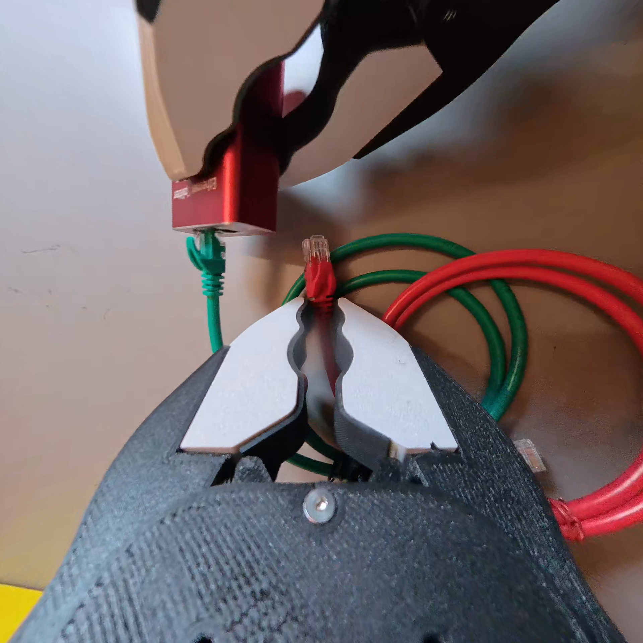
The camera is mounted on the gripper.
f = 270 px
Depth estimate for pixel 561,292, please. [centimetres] 12.3 cm.
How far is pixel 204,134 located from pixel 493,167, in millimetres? 126 mm.
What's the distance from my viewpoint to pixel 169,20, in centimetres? 5.9 cm.
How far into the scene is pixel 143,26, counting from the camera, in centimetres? 6.0 cm.
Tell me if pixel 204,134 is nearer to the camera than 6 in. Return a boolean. True
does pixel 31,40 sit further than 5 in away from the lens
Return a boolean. True
